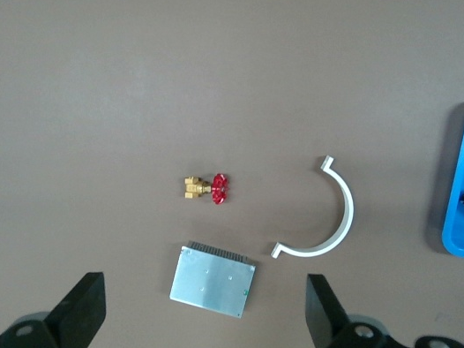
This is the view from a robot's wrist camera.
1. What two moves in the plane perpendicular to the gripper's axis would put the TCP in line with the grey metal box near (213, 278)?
left by 1.4 centimetres / down by 17.1 centimetres
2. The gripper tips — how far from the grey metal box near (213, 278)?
44.1 centimetres
